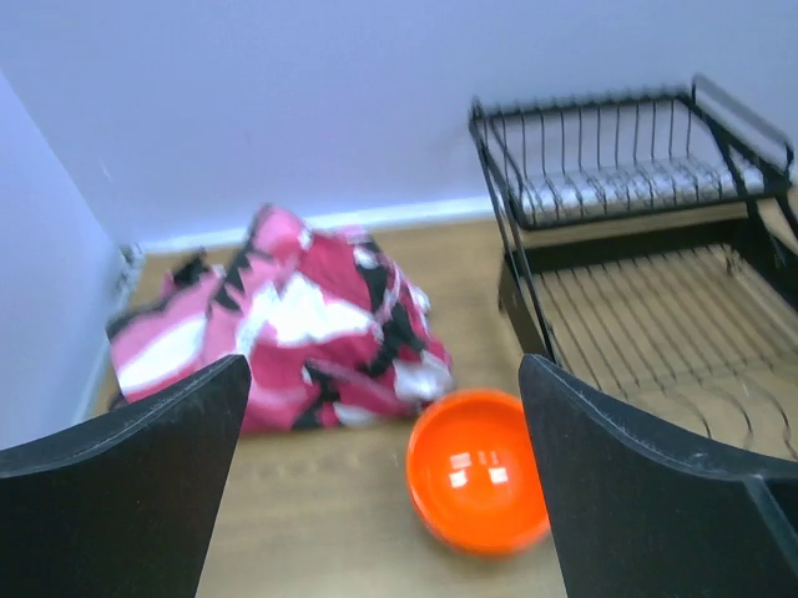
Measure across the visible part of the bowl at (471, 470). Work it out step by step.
True size ≈ 11.3 cm
Edges: (453, 393), (490, 555)
Size in the image = √((490 - 453)² + (555 - 393)²) = 166 px
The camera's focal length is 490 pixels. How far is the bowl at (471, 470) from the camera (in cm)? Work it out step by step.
Distance from the camera = focal length × true size / size in the image = 490 × 11.3 / 166 = 33.4 cm
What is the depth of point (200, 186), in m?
0.59
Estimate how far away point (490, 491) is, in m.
0.36
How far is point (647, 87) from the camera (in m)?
0.56
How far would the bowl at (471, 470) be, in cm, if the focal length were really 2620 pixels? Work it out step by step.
Distance from the camera = focal length × true size / size in the image = 2620 × 11.3 / 166 = 178.3 cm
